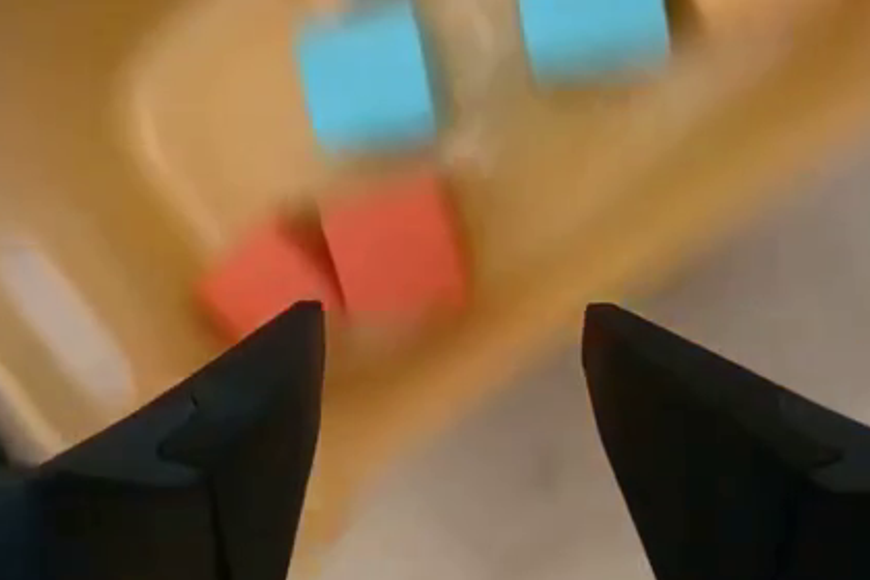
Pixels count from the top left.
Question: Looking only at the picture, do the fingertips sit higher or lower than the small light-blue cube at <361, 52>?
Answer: lower

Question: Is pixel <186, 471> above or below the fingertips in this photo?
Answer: below

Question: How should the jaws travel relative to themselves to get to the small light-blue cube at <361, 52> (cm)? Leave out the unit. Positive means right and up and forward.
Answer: -1.8, +4.0, +6.2

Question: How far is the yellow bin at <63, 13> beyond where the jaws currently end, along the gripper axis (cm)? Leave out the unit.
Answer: 7.7

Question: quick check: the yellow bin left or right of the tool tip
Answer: left

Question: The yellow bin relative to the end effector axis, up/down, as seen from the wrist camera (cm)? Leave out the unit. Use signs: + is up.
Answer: +4.8

